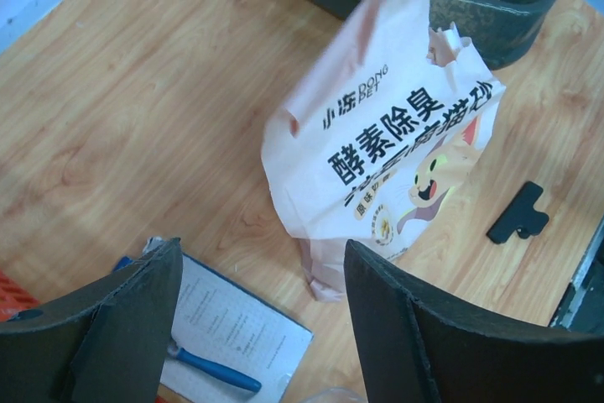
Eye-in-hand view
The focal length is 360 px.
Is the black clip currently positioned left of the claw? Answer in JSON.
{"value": false}

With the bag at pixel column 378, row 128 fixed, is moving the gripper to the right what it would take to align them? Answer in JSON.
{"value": true}

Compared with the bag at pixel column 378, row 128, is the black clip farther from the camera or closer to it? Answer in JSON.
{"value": "farther"}

